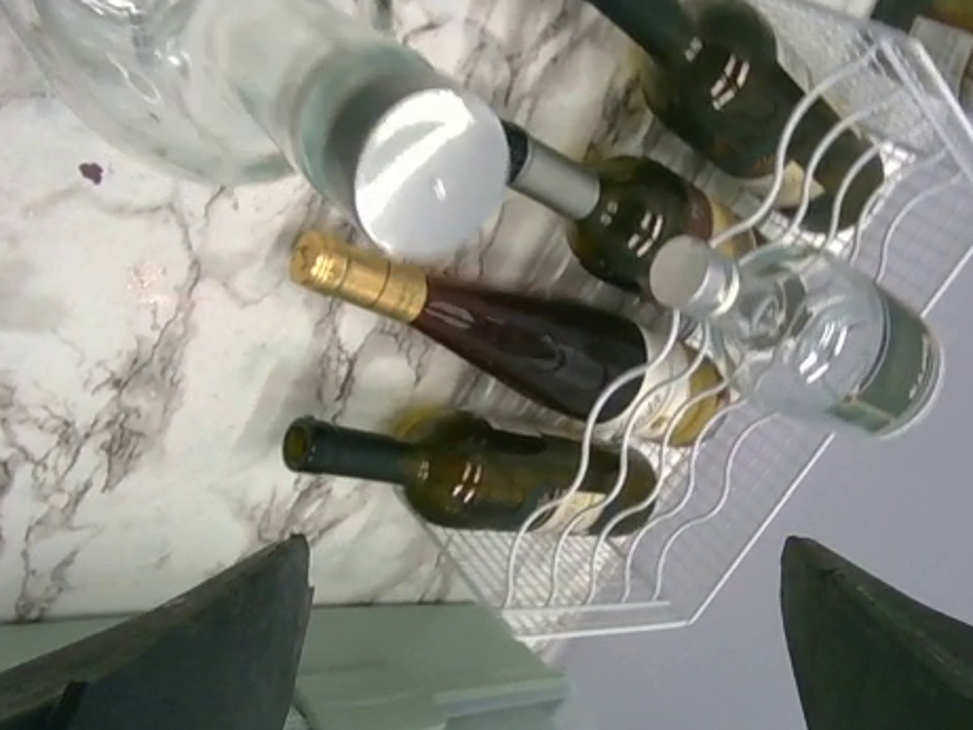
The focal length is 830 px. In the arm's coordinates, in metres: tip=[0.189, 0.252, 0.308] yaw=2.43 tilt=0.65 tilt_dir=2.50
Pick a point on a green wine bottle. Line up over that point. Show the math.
Green wine bottle: pixel (471, 473)
Where the gripper would land: (87, 53)
Offset right in the image ≈ 0.098 m
Offset up in the image ≈ -0.253 m
Image right, in the arm's axes = (cos(yaw), sin(yaw)) = (cos(2.43), sin(2.43)) = (-0.757, 0.653)
Image up, in the arm's axes = (-sin(yaw), cos(yaw)) = (-0.653, -0.757)
Move = offset right · image right + offset up · image up = 0.098 · (-0.757, 0.653) + (-0.253) · (-0.653, -0.757) = (0.091, 0.256) m
Target = tip + move = (0.189, 0.252) + (0.091, 0.256) = (0.280, 0.508) m
Distance to move = √(0.091² + 0.256²) = 0.272 m
Already lined up (within 0.02 m)? 0.272 ≥ 0.02, so no
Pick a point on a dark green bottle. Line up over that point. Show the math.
Dark green bottle: pixel (720, 85)
Where the gripper would land: (87, 53)
Offset right in the image ≈ 0.268 m
Offset up in the image ≈ -0.062 m
Image right, in the arm's axes = (cos(yaw), sin(yaw)) = (cos(2.43), sin(2.43)) = (-0.757, 0.653)
Image up, in the arm's axes = (-sin(yaw), cos(yaw)) = (-0.653, -0.757)
Move = offset right · image right + offset up · image up = 0.268 · (-0.757, 0.653) + (-0.062) · (-0.653, -0.757) = (-0.162, 0.222) m
Target = tip + move = (0.189, 0.252) + (-0.162, 0.222) = (0.027, 0.474) m
Distance to move = √((-0.162)² + 0.222²) = 0.275 m
Already lined up (within 0.02 m)? 0.275 ≥ 0.02, so no
